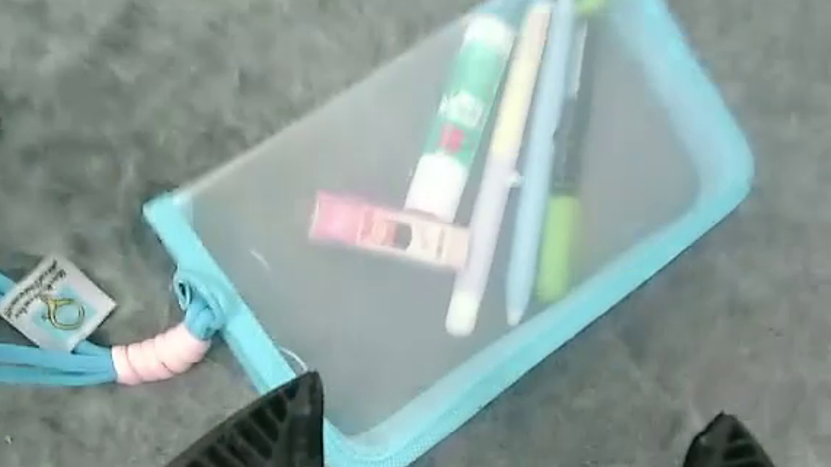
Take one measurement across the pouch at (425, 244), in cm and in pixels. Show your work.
Physical span ≈ 23.2 cm
Edges: (237, 358), (708, 75)
Span in the image = √((708 − 237)² + (358 − 75)²) = 549 px
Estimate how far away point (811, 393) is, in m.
0.274
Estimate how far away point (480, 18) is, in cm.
27.2
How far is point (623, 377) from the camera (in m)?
0.263
